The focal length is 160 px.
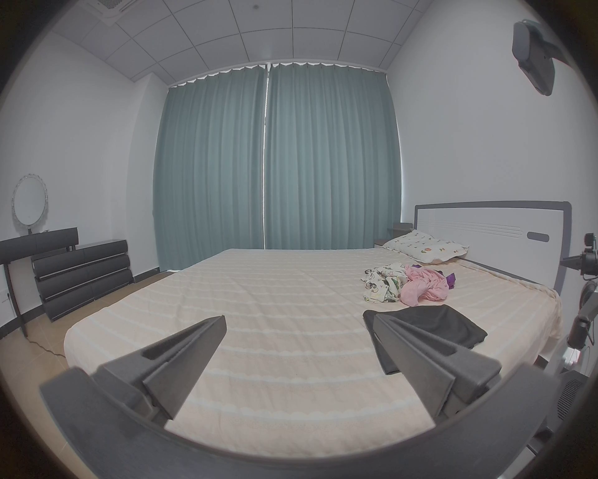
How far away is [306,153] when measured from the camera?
1734mm

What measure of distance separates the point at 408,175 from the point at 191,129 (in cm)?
283.1

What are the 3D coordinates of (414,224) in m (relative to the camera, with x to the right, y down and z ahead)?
(1.263, -0.173, 1.525)

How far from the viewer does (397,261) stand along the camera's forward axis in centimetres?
104.4

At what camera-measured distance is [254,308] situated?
0.52 meters

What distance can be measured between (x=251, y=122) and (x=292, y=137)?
548mm

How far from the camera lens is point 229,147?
1710 millimetres

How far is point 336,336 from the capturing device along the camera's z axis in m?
0.38

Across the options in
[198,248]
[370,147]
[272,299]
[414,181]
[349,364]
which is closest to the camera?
[349,364]

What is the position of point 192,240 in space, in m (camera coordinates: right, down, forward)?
(-1.393, 0.004, 1.880)

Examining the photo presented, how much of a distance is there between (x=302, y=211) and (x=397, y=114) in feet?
6.05

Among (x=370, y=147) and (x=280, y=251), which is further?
(x=370, y=147)

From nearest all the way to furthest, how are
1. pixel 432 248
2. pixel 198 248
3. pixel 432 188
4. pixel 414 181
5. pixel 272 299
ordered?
1. pixel 272 299
2. pixel 432 248
3. pixel 432 188
4. pixel 414 181
5. pixel 198 248

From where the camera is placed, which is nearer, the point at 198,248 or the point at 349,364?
the point at 349,364

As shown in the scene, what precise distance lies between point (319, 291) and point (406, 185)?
1805 mm

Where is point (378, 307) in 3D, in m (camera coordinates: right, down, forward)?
(0.281, 0.235, 0.505)

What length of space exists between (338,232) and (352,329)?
1.53 meters

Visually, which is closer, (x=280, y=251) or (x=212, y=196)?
(x=280, y=251)

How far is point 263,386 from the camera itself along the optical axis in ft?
0.77

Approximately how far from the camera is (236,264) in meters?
1.04

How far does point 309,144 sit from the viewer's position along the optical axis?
171.8cm

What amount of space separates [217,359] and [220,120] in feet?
7.85

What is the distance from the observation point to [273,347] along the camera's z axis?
13.66 inches
